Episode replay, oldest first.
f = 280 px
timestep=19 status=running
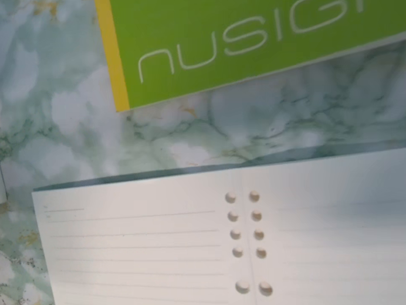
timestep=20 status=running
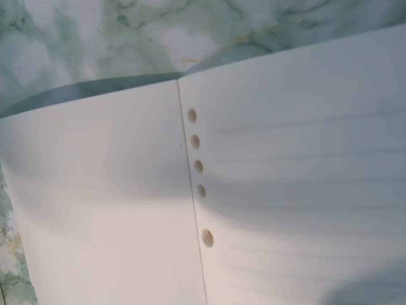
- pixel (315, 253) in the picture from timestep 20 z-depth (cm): 11.2
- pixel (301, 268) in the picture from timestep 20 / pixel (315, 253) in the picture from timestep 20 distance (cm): 0.8
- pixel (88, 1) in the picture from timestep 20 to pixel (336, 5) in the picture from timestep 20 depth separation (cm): 2.9
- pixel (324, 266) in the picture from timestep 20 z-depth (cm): 11.2
